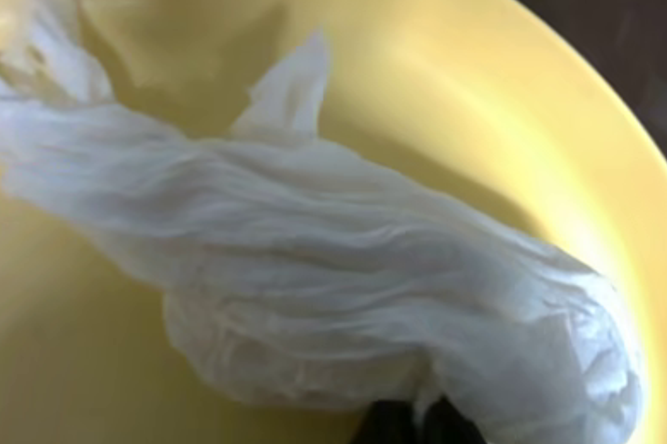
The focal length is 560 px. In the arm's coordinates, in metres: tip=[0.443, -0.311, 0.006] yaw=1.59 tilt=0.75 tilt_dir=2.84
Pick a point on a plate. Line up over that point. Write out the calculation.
Plate: at (41, 419)
Going straight down, the gripper lands at: (404, 414)
Gap right in the image ~ -0.058 m
Gap up in the image ~ -0.001 m
Image right, in the arm's axes = (cos(yaw), sin(yaw)) = (cos(1.59), sin(1.59)) = (-0.019, 1.000)
Image up, in the arm's axes = (-sin(yaw), cos(yaw)) = (-1.000, -0.019)
Move = gap right * image right + gap up * image up = -0.058 * (-0.019, 1.000) + (-0.001) * (-1.000, -0.019) = (0.002, -0.058) m
Target = tip + move = (0.443, -0.311) + (0.002, -0.058) = (0.445, -0.369) m
Length of the move = sqrt(0.002**2 + (-0.058)**2) = 0.058 m
Lined up to begin with (within 0.02 m)? 0.058 >= 0.02, so no
